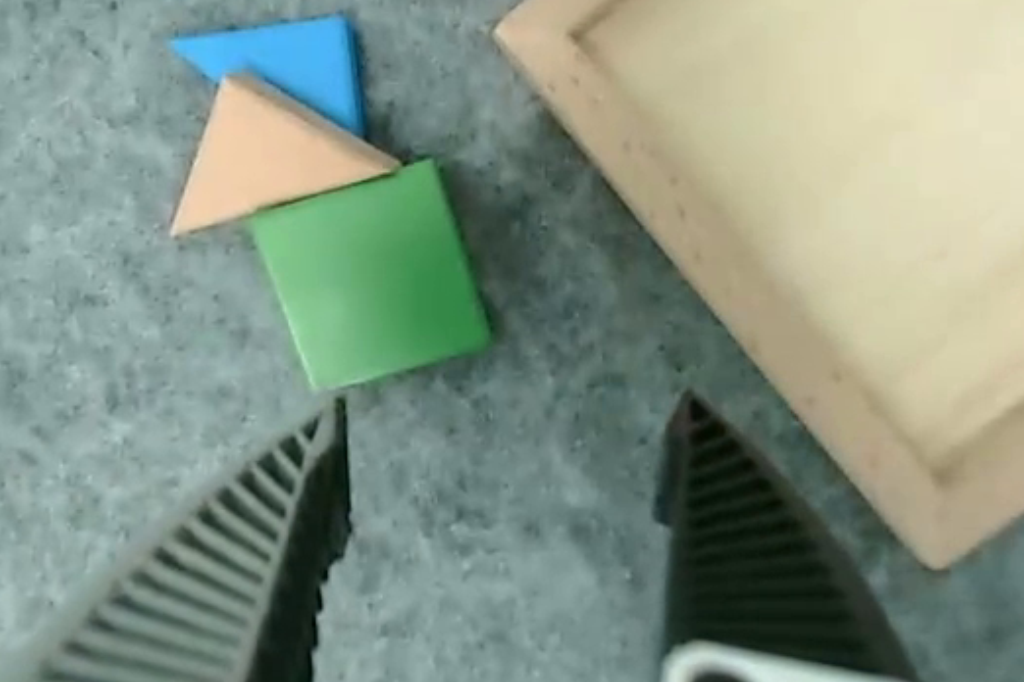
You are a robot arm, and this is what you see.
Prompt: Printing this photo line by line beginning at the top, would the tan triangle near [269, 151] start printing earlier than the green square?
Response: Yes.

Prompt: If the picture were flipped upside down, would the green square be above the tan triangle near [269, 151]?
Response: Yes.

